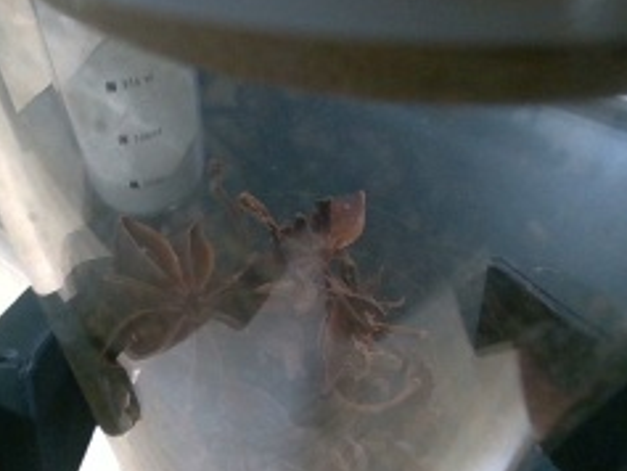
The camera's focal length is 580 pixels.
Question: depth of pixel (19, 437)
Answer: 6.6 cm

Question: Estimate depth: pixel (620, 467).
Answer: 7.5 cm

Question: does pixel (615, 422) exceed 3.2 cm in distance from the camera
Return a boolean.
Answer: true

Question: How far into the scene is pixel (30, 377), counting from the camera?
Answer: 6.6 cm

